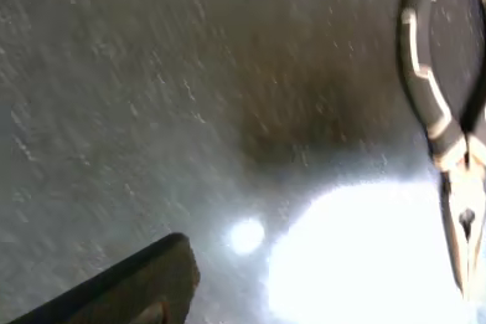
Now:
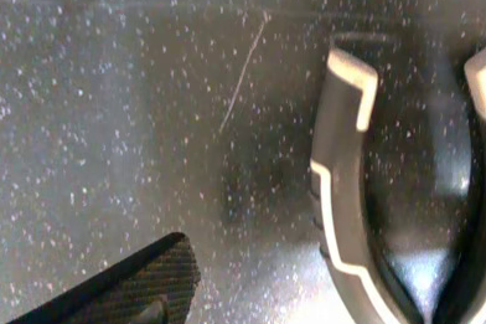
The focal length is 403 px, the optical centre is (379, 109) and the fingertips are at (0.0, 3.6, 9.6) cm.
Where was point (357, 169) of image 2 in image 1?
[428, 20]
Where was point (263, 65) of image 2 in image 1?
out of view
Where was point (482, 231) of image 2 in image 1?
out of view
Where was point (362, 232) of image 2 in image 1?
[429, 56]
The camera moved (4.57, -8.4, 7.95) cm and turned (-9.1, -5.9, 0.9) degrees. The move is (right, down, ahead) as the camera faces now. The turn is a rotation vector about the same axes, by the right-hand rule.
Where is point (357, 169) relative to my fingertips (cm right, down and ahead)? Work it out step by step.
Same point in image 1: (428, 20)
Lens distortion: small
With the camera's turn undone = (428, 20) rotated by (9.1, 5.9, -0.9) degrees = (472, -54)
Disparity in y = -54 - 169 = -223 px
Pixels from centre = -54 - 109 = -163 px
Depth = (focal length * move down - pixels from centre * move ahead) / disparity = (403 * (-8.4) - (-163) * 7.95) / (-223) = (-3385.2 - (-1295.85)) / (-223) = -2089.35 / (-223) = 9.4 cm
Right of the camera = (x - centre x) * depth / focal length = (357 - 379) * 9.4 / 403 = -0.5 cm
Down from the camera = (y - centre y) * depth / focal length = (169 - 109) * 9.4 / 403 = 1.4 cm
From the fingertips = (right, down, depth) - fingertips = (-0.5, 1.4, 9.4) - (0.0, 3.6, 9.6) = (-0.5, -2.2, -0.2) cm
Between the fingers? no
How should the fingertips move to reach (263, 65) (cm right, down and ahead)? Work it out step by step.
Same point in image 1: out of view, so can't triangulate
Estimated depth ~ 10.2 cm
Right of the camera = (x - centre x) * depth / focal length = (263 - 379) * 10.2 / 403 = -2.9 cm
Down from the camera = (y - centre y) * depth / focal length = (65 - 109) * 10.2 / 403 = -1.1 cm
From the fingertips = (right, down, depth) - fingertips = (-2.9, -1.1, 10.2) - (0.0, 3.6, 9.6) = (-2.9, -4.7, 0.6) cm
Between the fingers? no
